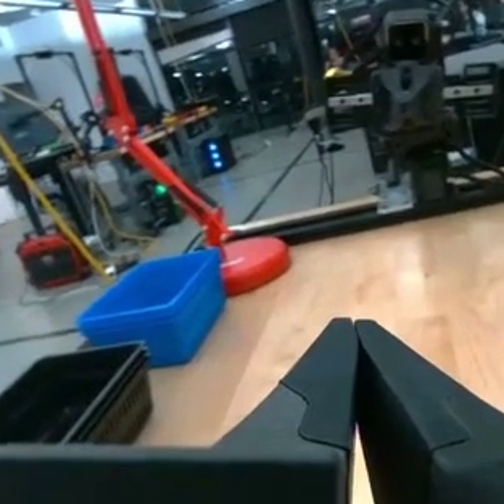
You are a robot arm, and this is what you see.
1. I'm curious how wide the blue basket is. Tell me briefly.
Something like 160 millimeters.
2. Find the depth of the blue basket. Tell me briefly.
Approximately 499 millimeters.
